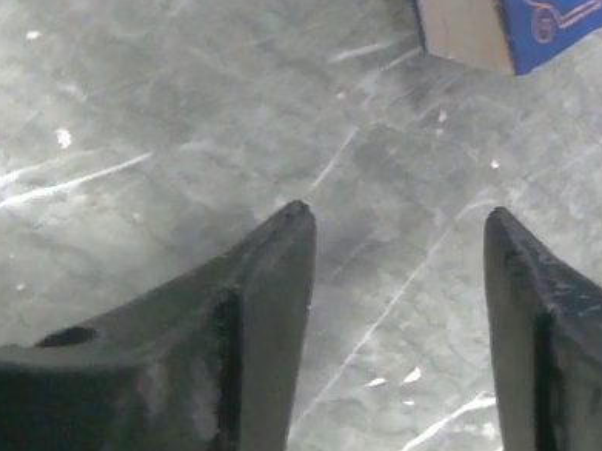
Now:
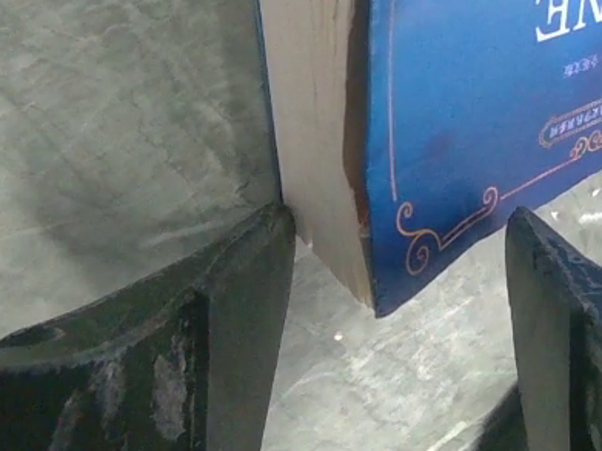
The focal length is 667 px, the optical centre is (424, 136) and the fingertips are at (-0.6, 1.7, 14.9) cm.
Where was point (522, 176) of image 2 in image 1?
out of view
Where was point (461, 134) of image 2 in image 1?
out of view
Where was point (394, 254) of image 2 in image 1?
[523, 18]
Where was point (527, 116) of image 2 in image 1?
out of view
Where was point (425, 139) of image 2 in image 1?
out of view
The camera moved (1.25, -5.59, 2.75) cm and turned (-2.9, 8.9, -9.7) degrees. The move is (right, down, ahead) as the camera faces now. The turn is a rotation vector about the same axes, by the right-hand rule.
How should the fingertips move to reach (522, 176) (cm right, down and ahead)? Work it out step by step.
Match in image 1: out of view, so can't triangulate
Depth ≈ 15.4 cm
Right of the camera = (x − centre x) × depth / focal length = (522 − 424) × 15.4 / 667 = 2.3 cm
Down from the camera = (y − centre y) × depth / focal length = (176 − 136) × 15.4 / 667 = 0.9 cm
From the fingertips = (right, down, depth) − fingertips = (2.3, 0.9, 15.4) − (-0.6, 1.7, 14.9) = (2.9, -0.8, 0.5) cm
If I closed now, would that point be between the fingertips? maybe
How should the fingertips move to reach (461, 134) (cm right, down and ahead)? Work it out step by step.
Match in image 1: out of view, so can't triangulate
Depth ≈ 13.4 cm
Right of the camera = (x − centre x) × depth / focal length = (461 − 424) × 13.4 / 667 = 0.7 cm
Down from the camera = (y − centre y) × depth / focal length = (134 − 136) × 13.4 / 667 = 0.0 cm
From the fingertips = (right, down, depth) − fingertips = (0.7, 0.0, 13.4) − (-0.6, 1.7, 14.9) = (1.3, -1.7, -1.5) cm
If I closed now, would that point be between the fingertips? no
